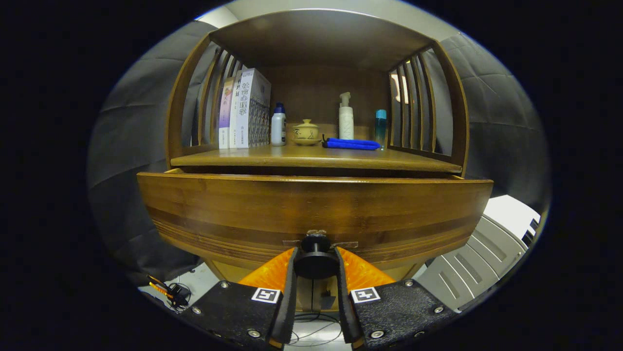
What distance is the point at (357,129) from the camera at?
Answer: about 0.519 meters
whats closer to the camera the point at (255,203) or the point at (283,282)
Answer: the point at (283,282)
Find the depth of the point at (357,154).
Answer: about 0.272 meters
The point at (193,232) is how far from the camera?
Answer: about 0.158 meters
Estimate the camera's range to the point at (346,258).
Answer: about 0.118 meters
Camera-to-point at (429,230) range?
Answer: about 0.158 meters
